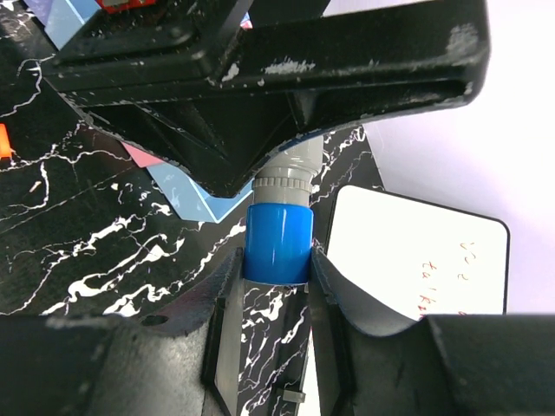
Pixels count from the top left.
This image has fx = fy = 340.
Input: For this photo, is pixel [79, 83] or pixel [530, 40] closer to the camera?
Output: pixel [79, 83]
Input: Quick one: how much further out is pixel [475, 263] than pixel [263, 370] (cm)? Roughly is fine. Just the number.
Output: 8
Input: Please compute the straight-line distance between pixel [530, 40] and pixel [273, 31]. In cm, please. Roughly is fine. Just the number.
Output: 50
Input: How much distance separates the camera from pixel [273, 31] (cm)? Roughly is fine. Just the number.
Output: 7
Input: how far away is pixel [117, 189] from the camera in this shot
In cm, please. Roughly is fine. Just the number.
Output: 34
